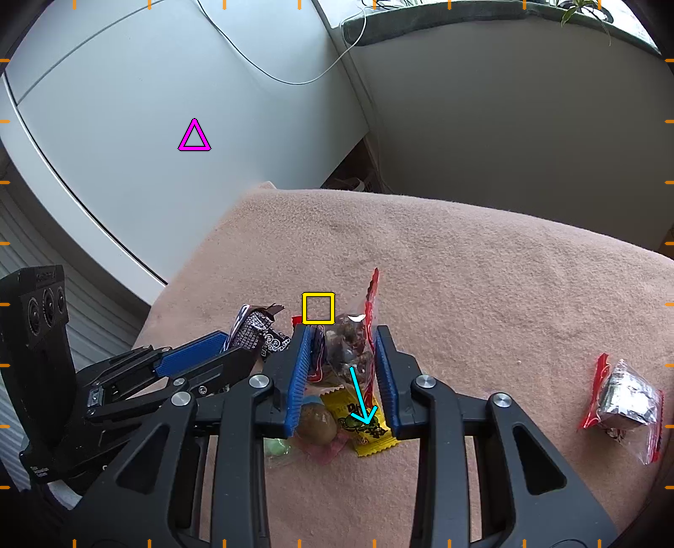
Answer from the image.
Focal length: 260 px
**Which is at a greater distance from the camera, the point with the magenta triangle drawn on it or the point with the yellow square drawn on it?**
point with the magenta triangle drawn on it

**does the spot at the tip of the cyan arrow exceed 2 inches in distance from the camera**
yes

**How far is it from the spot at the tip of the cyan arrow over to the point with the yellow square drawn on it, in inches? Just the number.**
3.8

